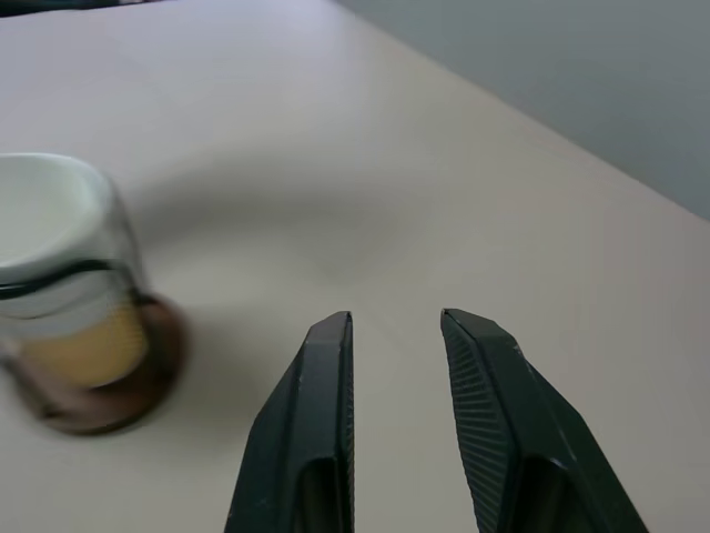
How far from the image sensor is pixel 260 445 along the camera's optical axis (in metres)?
0.063

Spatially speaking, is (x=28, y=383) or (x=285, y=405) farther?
(x=28, y=383)

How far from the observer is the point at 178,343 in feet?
0.943

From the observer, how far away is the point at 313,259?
1.179 feet

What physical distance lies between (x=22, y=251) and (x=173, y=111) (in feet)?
1.183

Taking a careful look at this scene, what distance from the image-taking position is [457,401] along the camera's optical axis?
8.4 cm

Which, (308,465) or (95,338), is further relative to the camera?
(95,338)

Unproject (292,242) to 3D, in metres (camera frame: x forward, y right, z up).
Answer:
(0.369, -0.048, 0.019)

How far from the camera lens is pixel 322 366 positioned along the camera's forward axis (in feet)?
0.238

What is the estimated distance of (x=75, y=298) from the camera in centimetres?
18.6

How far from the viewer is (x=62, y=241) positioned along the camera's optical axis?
0.171m

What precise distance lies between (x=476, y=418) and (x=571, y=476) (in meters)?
0.018

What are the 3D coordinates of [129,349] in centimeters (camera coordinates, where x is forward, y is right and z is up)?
(24.7, -12.5, -4.8)

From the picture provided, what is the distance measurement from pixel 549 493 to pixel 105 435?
0.266 metres

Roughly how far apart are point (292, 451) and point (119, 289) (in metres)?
0.184

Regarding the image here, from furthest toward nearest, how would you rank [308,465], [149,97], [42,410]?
[149,97]
[42,410]
[308,465]

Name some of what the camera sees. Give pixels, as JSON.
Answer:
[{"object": "cups", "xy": [50, 211]}]

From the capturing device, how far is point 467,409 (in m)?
0.077
